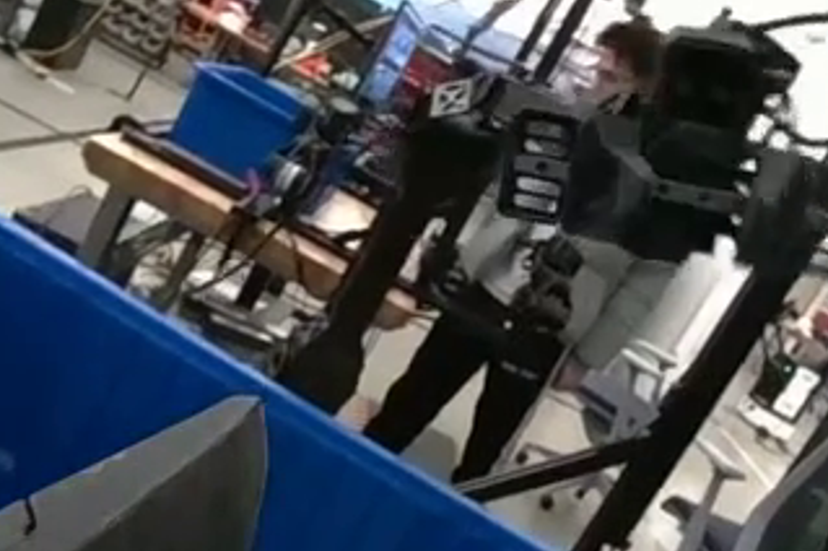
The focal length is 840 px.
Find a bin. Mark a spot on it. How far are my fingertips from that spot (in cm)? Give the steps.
Where the fingertips would meet: pixel (576, 446), depth ≈ 11.0 cm
Bin: pixel (242, 118), depth ≈ 204.2 cm
Ahead = object depth - fingertip depth = 204.2 - 11.0 = 193.2 cm
Right of the fingertips ≈ -63.1 cm
Down from the fingertips ≈ -45.8 cm
Total distance = √(ahead² + right² + down²) = √(193.2² + (-63.1)² + (-45.8)²) = 208.3 cm
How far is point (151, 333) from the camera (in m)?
0.59
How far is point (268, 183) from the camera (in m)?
1.99
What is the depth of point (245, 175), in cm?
202.9
